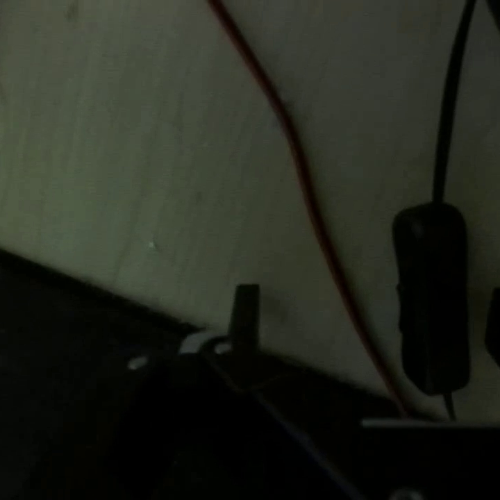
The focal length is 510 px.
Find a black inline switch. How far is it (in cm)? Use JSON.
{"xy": [428, 224], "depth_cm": 14.4}
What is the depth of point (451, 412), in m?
0.178
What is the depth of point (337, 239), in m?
0.158
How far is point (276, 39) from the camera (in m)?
0.139
